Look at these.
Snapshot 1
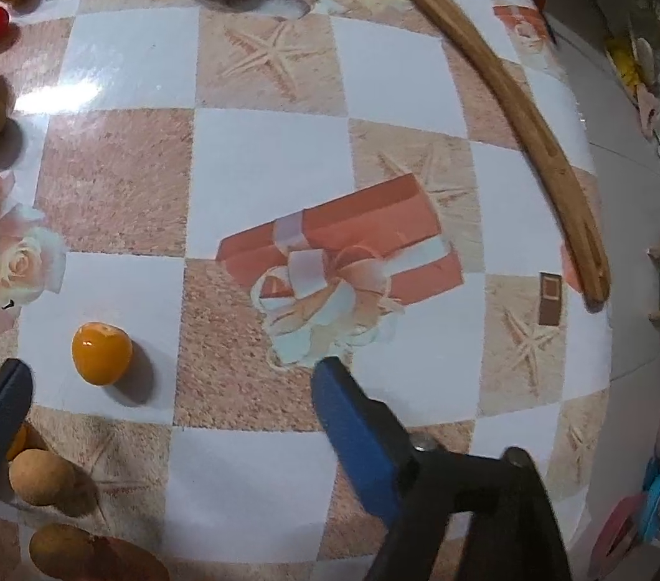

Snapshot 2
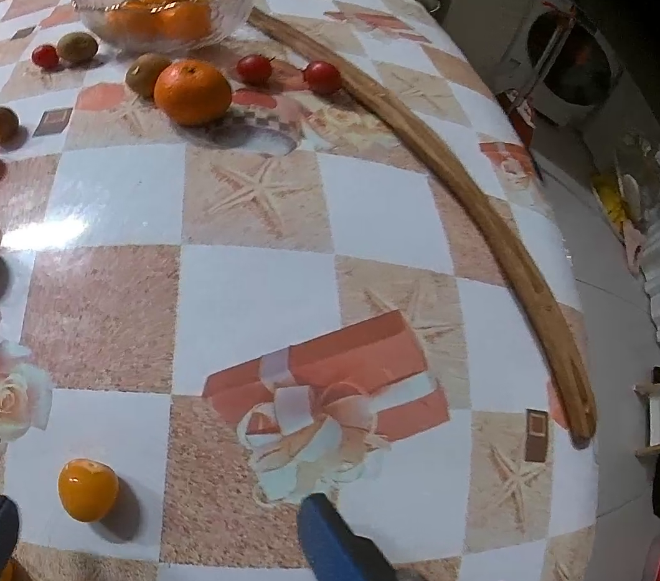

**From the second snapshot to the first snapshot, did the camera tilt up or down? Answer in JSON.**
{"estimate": "down"}

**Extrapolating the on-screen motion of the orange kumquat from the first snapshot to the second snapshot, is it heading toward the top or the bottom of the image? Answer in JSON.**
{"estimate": "the bottom"}

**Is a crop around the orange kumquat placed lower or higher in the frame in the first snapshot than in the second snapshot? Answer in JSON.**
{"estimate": "higher"}

